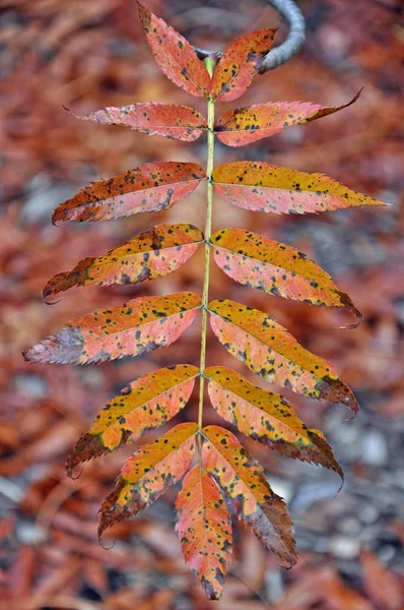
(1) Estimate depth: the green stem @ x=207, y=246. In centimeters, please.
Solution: ~36.4 cm
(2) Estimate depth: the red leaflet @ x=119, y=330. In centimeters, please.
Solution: ~34.3 cm
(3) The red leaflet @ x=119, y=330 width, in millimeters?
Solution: ~18 mm
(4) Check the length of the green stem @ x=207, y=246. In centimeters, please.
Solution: ~15.6 cm
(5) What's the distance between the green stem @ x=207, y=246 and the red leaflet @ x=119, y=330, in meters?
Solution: ~0.052 m
